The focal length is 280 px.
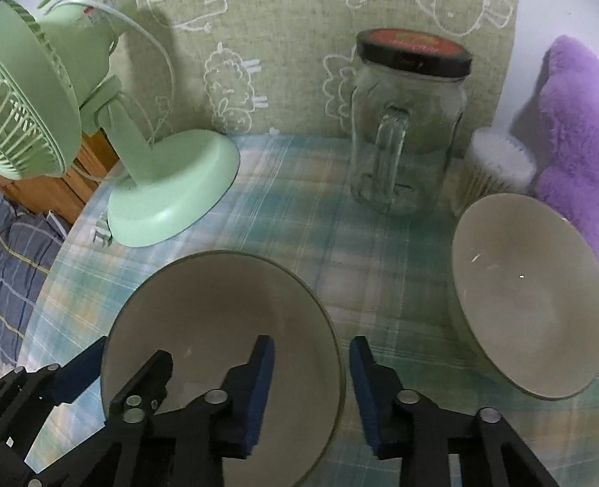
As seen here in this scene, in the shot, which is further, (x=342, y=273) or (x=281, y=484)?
(x=342, y=273)

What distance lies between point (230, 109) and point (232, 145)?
0.05 metres

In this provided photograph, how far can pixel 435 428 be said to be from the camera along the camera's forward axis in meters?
0.06

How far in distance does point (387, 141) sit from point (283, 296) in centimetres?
10.5

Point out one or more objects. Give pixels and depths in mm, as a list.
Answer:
- jar (402, 147): 148 mm
- bench (313, 236): 219 mm
- fan (170, 192): 251 mm

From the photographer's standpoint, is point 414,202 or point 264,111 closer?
point 414,202

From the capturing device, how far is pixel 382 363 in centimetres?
15.8

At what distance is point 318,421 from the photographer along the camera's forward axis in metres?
0.09

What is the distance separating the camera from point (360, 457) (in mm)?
126

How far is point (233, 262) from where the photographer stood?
5.31 inches

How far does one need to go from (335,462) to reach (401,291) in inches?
4.85

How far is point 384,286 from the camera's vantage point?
0.19 metres

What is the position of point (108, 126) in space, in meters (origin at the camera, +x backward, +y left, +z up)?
(-0.192, 0.173, 0.112)

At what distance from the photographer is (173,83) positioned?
10.95 inches

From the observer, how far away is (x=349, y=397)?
14.8 cm

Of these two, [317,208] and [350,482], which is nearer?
[350,482]

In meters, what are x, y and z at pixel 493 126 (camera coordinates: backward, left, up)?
(-0.217, -0.199, 0.129)

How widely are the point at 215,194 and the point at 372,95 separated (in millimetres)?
173
